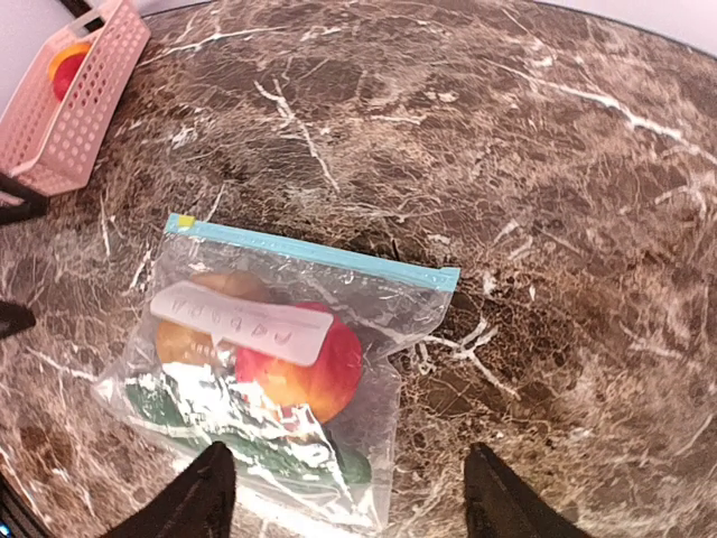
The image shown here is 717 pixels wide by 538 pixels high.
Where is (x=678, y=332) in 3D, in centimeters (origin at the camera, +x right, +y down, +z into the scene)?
(23.6, 4.5, 20.2)

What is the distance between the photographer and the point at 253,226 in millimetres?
301

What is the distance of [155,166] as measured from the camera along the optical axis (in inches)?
13.89

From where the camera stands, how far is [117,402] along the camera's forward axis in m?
0.285

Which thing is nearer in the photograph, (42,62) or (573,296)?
(573,296)

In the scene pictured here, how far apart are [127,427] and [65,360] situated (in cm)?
11.4

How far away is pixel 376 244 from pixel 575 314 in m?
0.148

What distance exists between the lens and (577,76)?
10.87 inches

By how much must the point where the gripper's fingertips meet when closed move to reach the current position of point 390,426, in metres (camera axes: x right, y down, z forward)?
(0.027, 0.049, 0.141)

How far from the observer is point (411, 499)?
21.6 cm

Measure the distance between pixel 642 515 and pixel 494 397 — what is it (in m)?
0.149

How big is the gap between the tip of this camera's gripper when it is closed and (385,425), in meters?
0.152

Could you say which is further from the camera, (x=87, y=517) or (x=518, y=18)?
(x=518, y=18)

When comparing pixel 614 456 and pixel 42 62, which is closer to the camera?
pixel 614 456

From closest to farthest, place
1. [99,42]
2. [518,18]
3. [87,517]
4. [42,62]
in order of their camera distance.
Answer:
1. [87,517]
2. [518,18]
3. [99,42]
4. [42,62]

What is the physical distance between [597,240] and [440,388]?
6.07 inches

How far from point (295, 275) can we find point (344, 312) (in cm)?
4.7

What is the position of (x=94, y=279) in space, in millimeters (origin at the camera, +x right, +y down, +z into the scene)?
(-257, 10, 331)

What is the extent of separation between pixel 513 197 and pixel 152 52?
500 millimetres

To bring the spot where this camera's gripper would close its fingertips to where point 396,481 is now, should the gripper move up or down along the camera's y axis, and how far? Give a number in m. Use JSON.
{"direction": "down", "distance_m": 0.085}

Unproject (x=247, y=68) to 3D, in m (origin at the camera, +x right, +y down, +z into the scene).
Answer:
(-0.108, -0.215, 0.364)

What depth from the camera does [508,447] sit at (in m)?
0.212

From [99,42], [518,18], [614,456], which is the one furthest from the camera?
[99,42]

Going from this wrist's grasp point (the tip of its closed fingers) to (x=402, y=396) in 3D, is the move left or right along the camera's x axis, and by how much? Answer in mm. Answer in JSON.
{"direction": "right", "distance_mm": 35}

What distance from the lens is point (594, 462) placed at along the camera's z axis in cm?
19.4

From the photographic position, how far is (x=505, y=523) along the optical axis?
0.064 m

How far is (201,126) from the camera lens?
353mm
